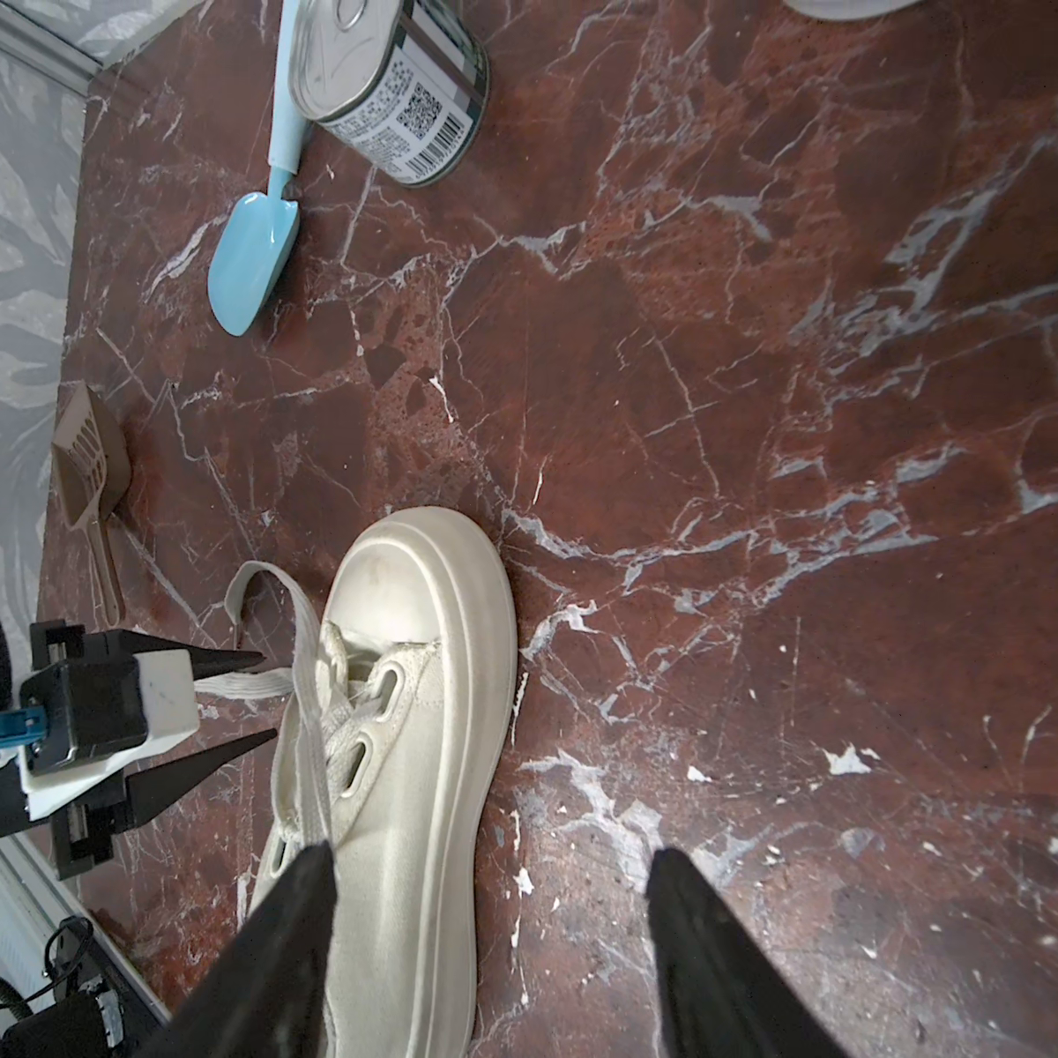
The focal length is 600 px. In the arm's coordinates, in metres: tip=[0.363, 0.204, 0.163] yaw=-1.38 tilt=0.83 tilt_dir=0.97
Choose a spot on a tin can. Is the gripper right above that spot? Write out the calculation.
Tin can: pixel (390, 63)
Going straight down, the gripper lands at: (730, 711)
Gap right in the picture ≈ -0.111 m
Gap up in the picture ≈ 0.250 m
Picture right, in the arm's axes = (cos(yaw), sin(yaw)) = (cos(-1.38), sin(-1.38)) = (0.190, -0.982)
Picture up, in the arm's axes = (-sin(yaw), cos(yaw)) = (0.982, 0.190)
Move = gap right × picture right + gap up × picture up = -0.111 × (0.190, -0.982) + 0.250 × (0.982, 0.190) = (0.224, 0.157) m
New position = tip + move = (0.363, 0.204) + (0.224, 0.157) = (0.587, 0.361) m
Length of the move = √(0.224² + 0.157²) = 0.274 m
Lined up (within 0.02 m)? 0.274 ≥ 0.02, so no
